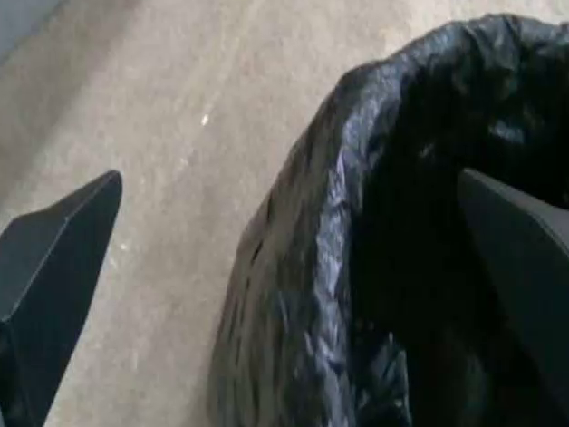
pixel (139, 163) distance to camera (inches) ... 17.5
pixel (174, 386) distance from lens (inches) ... 14.9
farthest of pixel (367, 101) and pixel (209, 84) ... pixel (209, 84)
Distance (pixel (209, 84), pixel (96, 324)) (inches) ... 9.2
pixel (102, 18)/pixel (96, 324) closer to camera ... pixel (96, 324)
